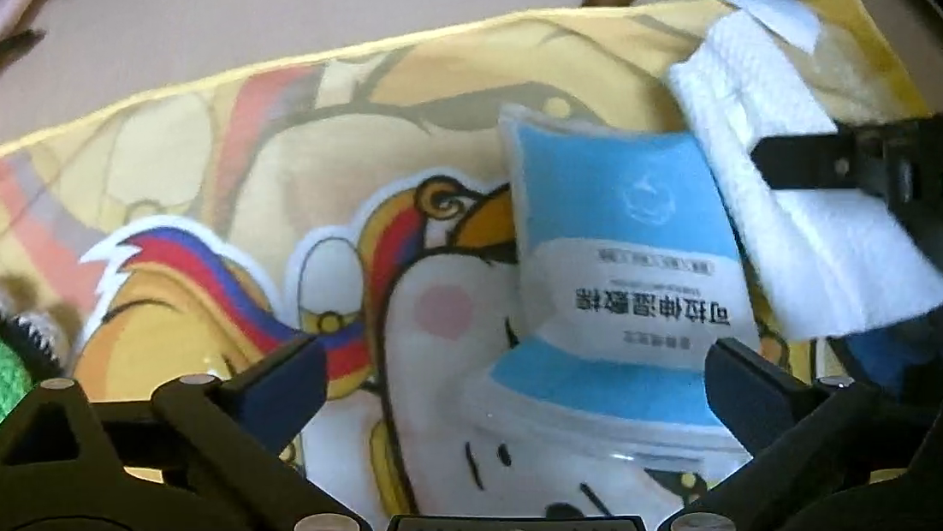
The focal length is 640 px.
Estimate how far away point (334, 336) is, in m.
0.197
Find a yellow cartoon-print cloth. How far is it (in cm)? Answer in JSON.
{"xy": [335, 197], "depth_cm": 22.3}
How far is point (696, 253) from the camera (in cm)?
18.8
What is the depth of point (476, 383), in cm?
19.6
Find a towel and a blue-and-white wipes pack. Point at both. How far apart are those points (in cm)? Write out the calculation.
Towel: at (834, 263), depth ≈ 18.9 cm
Blue-and-white wipes pack: at (630, 263), depth ≈ 18.4 cm
Difference across the image ≈ 7.0 cm
Depth difference = 18.9 - 18.4 = 0.5 cm
Total distance = √(difference across the image² + depth difference²) = √(7.0² + 0.5²) = 7.0 cm
